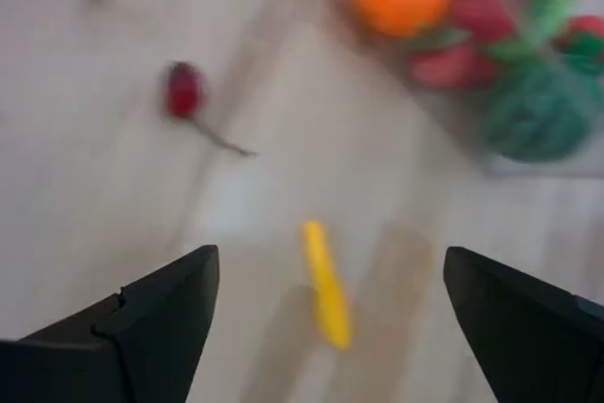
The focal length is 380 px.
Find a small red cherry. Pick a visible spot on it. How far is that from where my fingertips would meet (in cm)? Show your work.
Where the fingertips would meet: pixel (334, 262), depth ~ 11.0 cm
Small red cherry: pixel (185, 93), depth ~ 15.8 cm
Forward = object depth - fingertip depth = 15.8 - 11.0 = 4.8 cm
Right of the fingertips ~ -5.8 cm
Down from the fingertips ~ -6.2 cm
Total distance = sqrt(forward**2 + right**2 + down**2) = sqrt(4.8**2 + (-5.8)**2 + (-6.2)**2) = 9.8 cm
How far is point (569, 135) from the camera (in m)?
0.20
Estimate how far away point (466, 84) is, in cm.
23.4
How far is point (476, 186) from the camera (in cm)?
24.4
